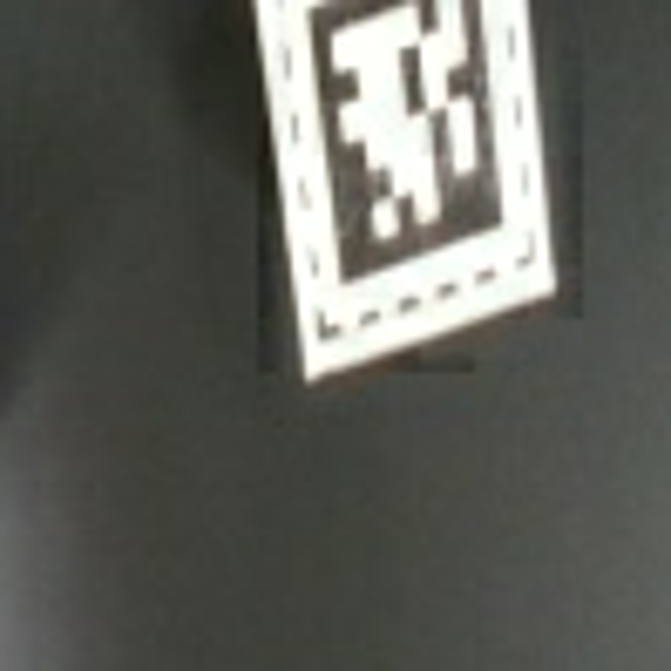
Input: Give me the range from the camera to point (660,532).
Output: About 6.7 inches.
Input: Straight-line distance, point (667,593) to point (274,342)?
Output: About 2.6 inches.
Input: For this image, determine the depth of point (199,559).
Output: About 6.7 inches.
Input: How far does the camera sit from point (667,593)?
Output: About 6.8 inches.
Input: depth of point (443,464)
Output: About 6.6 inches.
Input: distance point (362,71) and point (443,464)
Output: About 2.1 inches.
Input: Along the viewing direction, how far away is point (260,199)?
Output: About 6.2 inches.
